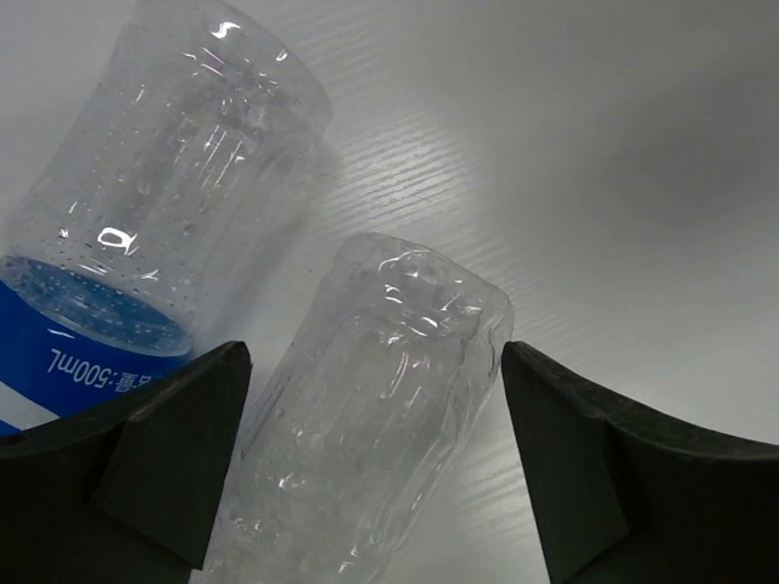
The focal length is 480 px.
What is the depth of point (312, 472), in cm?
17.4
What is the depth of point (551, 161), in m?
0.189
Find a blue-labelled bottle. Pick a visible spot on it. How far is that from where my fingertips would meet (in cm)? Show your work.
Where the fingertips would meet: pixel (374, 350), depth ≈ 14.9 cm
Blue-labelled bottle: pixel (128, 248), depth ≈ 17.2 cm
Forward = object depth - fingertip depth = 17.2 - 14.9 = 2.3 cm
Right of the fingertips ≈ -9.0 cm
Down from the fingertips ≈ -3.4 cm
Distance = √(forward² + right² + down²) = √(2.3² + (-9.0)² + (-3.4)²) = 9.9 cm
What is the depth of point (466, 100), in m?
0.190
